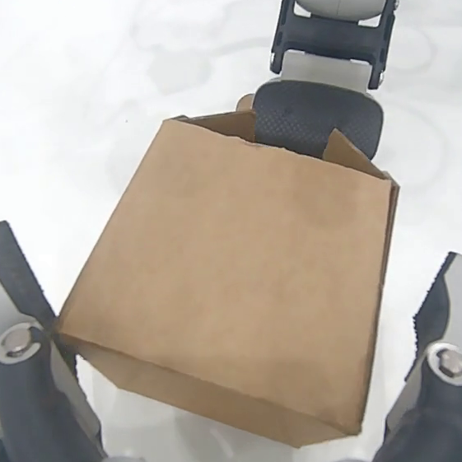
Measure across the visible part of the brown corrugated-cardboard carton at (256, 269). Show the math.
Physical size ~ 7.8 cm
Edges: (108, 222), (378, 309)
Size in the image = sqrt((378 - 108)**2 + (309 - 222)**2) = 284 px
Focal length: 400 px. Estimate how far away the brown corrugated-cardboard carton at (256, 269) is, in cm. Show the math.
Distance = focal length * physical size / size in the image = 400 * 7.8 / 284 = 11.0 cm
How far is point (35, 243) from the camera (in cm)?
19.9
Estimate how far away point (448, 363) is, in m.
0.081
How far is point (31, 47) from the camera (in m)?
0.274
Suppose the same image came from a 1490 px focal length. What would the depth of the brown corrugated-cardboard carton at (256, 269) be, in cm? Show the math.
Distance = focal length * physical size / size in the image = 1490 * 7.8 / 284 = 40.9 cm
